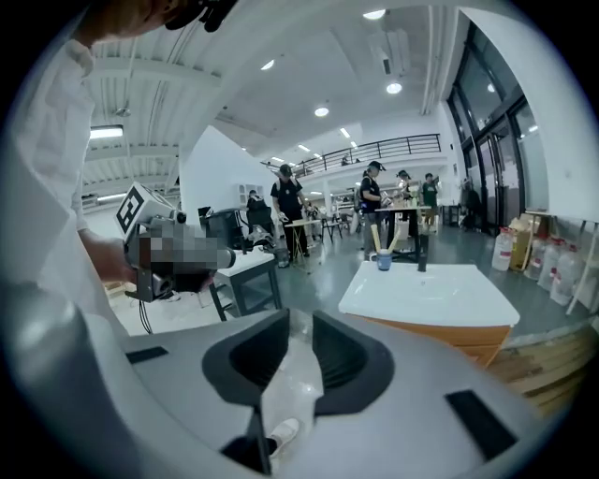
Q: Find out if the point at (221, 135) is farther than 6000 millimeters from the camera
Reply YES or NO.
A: NO
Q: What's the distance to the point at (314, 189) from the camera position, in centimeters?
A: 725.0 centimeters.
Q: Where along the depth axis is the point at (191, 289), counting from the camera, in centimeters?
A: Maybe 17.9 centimeters.
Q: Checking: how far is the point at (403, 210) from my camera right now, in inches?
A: About 62.6 inches from the camera.
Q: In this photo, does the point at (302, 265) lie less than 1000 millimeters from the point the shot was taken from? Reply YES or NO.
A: NO
